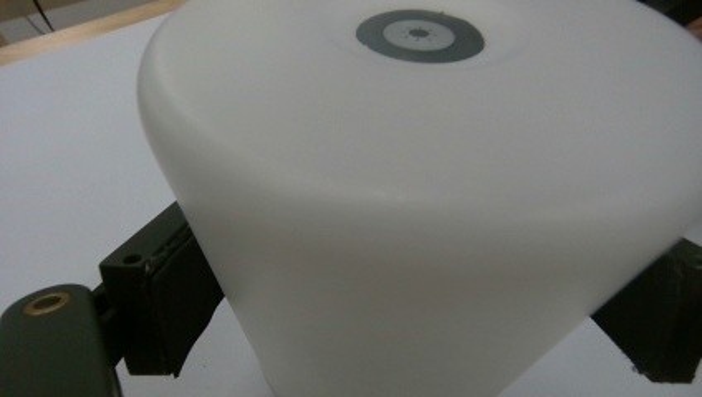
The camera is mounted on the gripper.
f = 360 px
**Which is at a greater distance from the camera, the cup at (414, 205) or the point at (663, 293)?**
The point at (663, 293)

